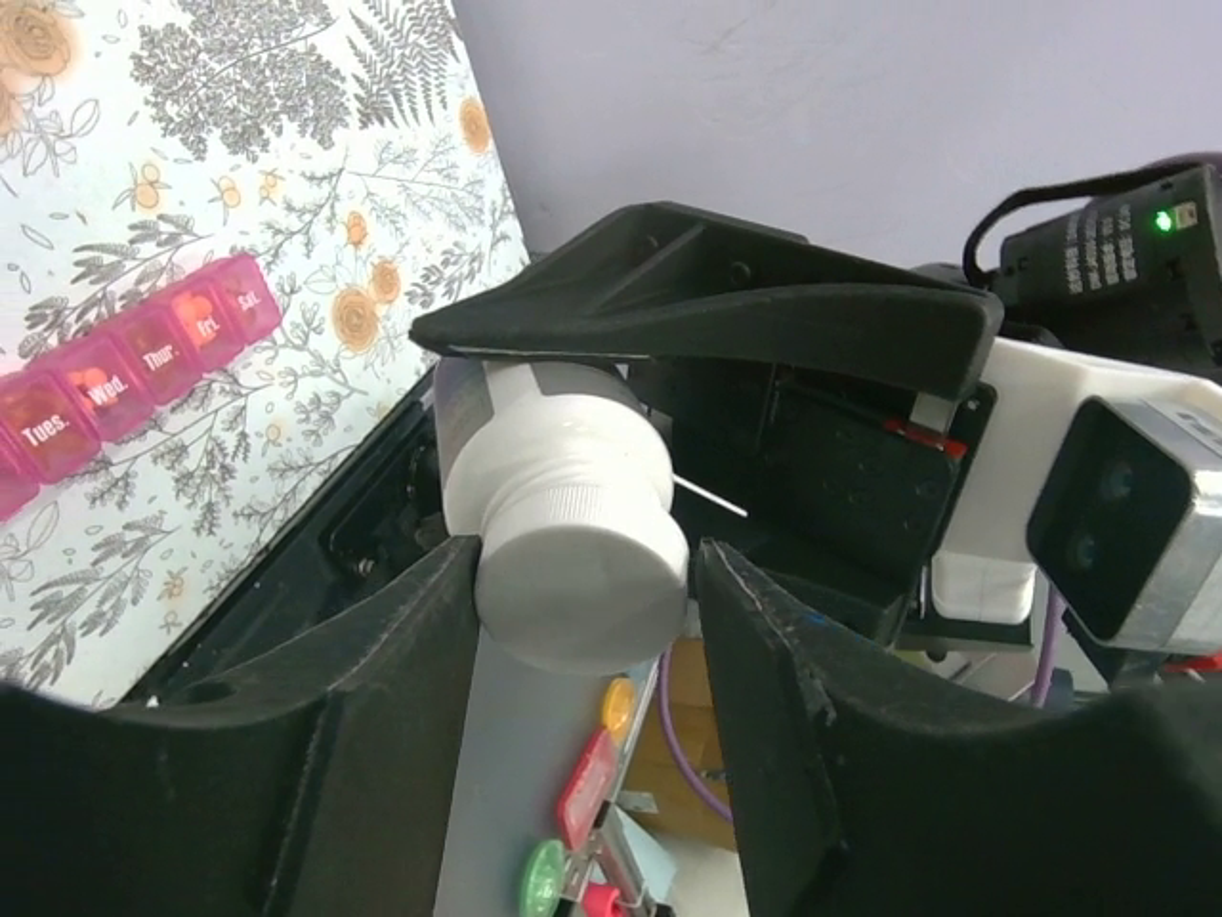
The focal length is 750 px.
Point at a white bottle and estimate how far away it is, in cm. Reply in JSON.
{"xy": [554, 459], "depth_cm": 14.2}
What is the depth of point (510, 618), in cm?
13.8
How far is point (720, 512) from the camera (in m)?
0.215
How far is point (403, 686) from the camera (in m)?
0.090
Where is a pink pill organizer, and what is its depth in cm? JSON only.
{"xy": [96, 390], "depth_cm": 29.6}
